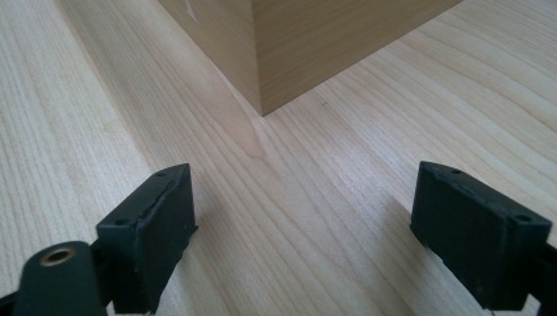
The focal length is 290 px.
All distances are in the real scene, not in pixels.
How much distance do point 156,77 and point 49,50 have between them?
63mm

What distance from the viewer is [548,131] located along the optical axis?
0.390 feet

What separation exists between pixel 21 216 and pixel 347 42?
0.14 metres

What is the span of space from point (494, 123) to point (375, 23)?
6.7 cm

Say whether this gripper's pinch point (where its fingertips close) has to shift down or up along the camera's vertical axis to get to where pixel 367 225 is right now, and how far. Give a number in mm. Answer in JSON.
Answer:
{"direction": "down", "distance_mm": 17}

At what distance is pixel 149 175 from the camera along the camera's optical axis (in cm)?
11.1

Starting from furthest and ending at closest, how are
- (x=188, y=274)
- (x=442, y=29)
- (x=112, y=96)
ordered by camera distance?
(x=442, y=29)
(x=112, y=96)
(x=188, y=274)

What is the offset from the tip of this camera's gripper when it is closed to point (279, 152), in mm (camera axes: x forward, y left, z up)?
(3, 8, 9)

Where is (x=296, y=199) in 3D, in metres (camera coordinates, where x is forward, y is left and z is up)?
(0.105, -0.007, -0.015)

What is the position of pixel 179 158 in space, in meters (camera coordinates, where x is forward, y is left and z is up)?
(0.114, 0.039, 0.000)

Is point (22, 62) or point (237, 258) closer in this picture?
point (237, 258)

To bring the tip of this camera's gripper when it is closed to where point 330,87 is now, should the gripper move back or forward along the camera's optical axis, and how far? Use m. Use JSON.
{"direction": "forward", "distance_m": 0.019}

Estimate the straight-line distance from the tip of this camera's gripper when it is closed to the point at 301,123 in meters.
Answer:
0.02

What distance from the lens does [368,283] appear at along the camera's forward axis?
91 mm

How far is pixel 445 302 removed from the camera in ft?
0.29

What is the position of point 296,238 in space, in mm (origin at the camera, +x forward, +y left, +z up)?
(98, -6, -28)

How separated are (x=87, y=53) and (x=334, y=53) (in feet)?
0.41

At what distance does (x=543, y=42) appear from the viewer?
0.478ft

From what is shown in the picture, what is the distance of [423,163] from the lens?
0.08 meters

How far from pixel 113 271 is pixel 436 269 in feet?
0.31

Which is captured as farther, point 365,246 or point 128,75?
point 128,75

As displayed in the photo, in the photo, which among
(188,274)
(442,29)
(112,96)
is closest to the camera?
(188,274)

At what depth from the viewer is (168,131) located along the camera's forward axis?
12.0 centimetres

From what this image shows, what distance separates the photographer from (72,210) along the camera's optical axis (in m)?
0.10

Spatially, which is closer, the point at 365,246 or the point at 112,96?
the point at 365,246

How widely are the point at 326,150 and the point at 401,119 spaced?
3.7 centimetres

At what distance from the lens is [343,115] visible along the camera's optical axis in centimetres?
12.4
